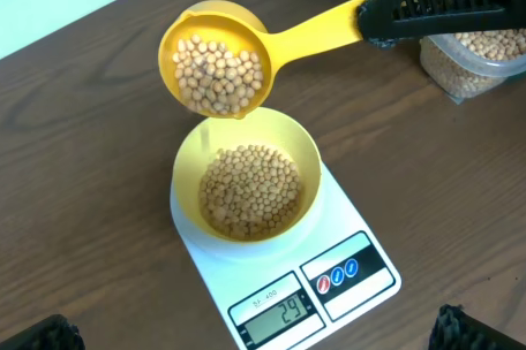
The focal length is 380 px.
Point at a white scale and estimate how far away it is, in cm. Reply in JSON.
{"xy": [351, 231], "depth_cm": 33.9}
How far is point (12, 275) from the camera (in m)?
0.371
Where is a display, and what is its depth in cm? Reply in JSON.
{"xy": [279, 312], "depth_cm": 32.3}
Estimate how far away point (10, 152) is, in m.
0.421
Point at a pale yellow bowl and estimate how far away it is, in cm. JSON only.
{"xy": [312, 160], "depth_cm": 31.0}
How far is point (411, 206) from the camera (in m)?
0.366
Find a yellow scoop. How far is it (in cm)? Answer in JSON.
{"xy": [216, 59], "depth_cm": 20.5}
